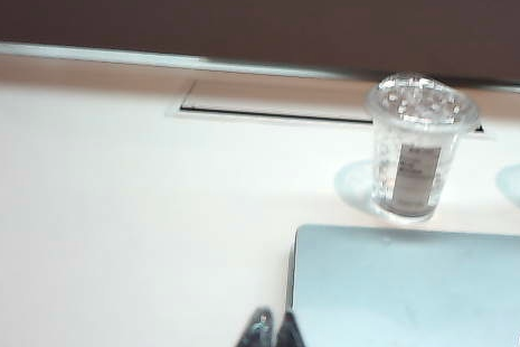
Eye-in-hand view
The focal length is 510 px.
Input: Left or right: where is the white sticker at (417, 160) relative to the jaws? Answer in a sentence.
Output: In the photo, the white sticker at (417, 160) is found to the right of the gripper.
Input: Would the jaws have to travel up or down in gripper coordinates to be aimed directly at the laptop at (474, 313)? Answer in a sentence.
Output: In the gripper's frame, pointing straight at the laptop at (474, 313) requires the gripper to move down.
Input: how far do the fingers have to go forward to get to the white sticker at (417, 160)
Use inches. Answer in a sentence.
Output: The white sticker at (417, 160) lies ahead of the gripper tips, along the gripper axis, by 11.1 inches.
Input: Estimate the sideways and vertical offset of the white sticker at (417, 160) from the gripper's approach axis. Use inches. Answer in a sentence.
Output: In gripper coordinates, pointing the fingers straight at the white sticker at (417, 160) calls for a shift of 3.2 inches to the right and 5.7 inches down.
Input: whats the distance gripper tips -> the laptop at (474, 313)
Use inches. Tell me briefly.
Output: Distance from the fingertips to the laptop at (474, 313): 11.1 inches.
